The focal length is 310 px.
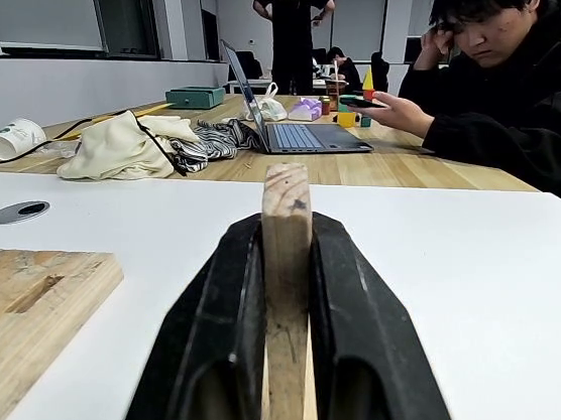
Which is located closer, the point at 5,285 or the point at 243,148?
the point at 5,285

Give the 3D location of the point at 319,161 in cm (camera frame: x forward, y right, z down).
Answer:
(54.9, 7.0, -8.7)

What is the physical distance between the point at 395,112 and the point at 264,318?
627 mm

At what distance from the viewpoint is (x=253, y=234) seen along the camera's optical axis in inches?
3.05

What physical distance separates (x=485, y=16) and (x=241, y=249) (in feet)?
2.644

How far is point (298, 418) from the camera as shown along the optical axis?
0.342 feet

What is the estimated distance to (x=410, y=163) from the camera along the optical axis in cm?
53.5

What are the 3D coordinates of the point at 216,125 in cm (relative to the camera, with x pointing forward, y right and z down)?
(65.9, -13.8, -18.2)

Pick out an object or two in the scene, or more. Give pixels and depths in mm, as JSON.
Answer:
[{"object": "pale wooden strip", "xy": [287, 186], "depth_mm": 82}]

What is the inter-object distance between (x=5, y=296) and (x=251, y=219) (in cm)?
20.1

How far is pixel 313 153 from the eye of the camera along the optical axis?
599 millimetres

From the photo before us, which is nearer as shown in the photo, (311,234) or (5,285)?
(311,234)

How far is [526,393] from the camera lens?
0.516 feet

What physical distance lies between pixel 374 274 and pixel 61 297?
209 mm

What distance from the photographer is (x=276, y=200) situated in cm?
7.7

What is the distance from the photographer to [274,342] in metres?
0.090

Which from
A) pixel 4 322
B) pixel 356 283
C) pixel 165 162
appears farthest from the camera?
pixel 165 162

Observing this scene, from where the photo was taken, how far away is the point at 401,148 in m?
0.649
